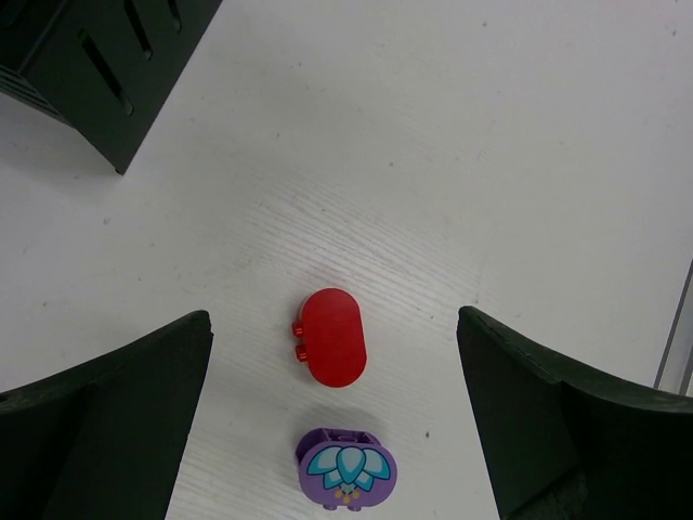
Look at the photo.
gripper has to go left to reach the black slotted plastic bin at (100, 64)? Return a boolean. Answer: True
Compute the depth of the red oval lego in camera coordinates. Reply in plain English. Answer: The camera depth at the red oval lego is 27.4 cm.
How far does the red oval lego sit to either side of the jaws? Reply in plain English. Answer: To be in line with the red oval lego, the fingertips should slide 0.7 cm to the left.
Would a 7 cm advance of the TCP along its approach vector fall short of the black slotted plastic bin? Return a boolean. Answer: True
